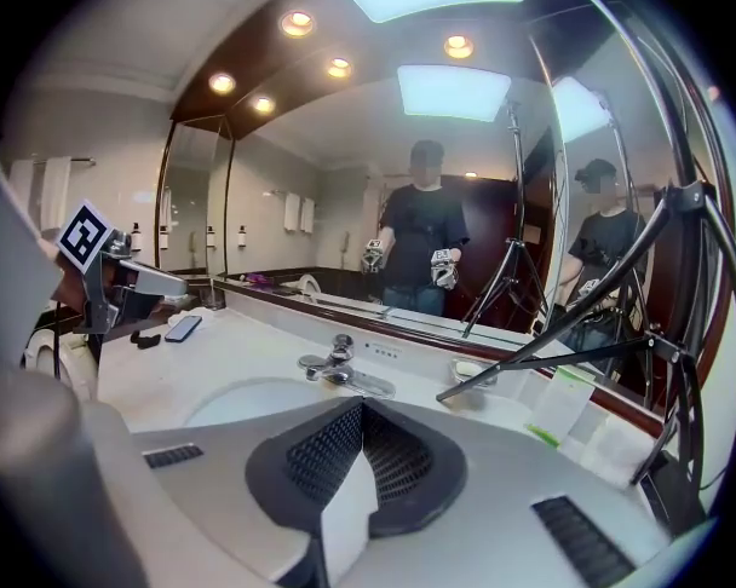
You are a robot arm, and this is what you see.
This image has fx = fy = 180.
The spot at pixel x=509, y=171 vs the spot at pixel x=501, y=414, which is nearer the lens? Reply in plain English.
The spot at pixel x=501, y=414 is closest.
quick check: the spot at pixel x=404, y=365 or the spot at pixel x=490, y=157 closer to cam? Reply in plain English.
The spot at pixel x=404, y=365 is closer to the camera.
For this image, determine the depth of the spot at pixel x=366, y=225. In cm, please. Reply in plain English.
Looks like 205 cm.
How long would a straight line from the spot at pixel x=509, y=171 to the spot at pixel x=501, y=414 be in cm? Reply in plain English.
~214 cm
